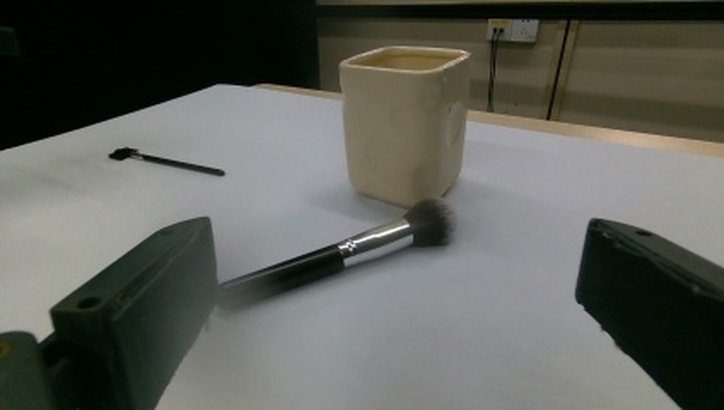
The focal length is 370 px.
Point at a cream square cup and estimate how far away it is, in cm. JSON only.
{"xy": [405, 82], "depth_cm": 24.1}
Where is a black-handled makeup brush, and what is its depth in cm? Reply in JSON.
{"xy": [424, 228], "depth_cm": 24.9}
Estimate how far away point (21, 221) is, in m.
0.32
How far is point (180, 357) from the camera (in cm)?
7.3
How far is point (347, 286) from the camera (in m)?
0.23
